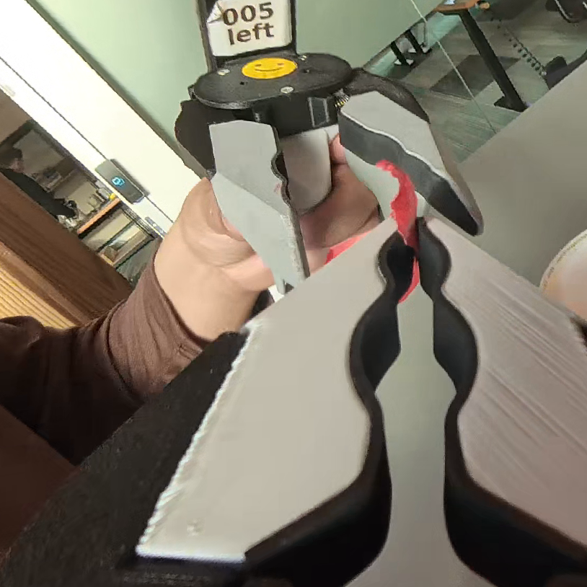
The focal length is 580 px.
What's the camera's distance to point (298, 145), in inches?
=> It's 10.6 in away.
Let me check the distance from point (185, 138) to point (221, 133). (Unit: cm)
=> 1.4 cm or so.
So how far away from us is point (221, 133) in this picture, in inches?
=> About 9.7 in from the camera.
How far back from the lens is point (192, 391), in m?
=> 0.090 m or so.
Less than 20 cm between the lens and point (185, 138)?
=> no
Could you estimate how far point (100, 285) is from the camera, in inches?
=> Its depth is about 31.3 in.
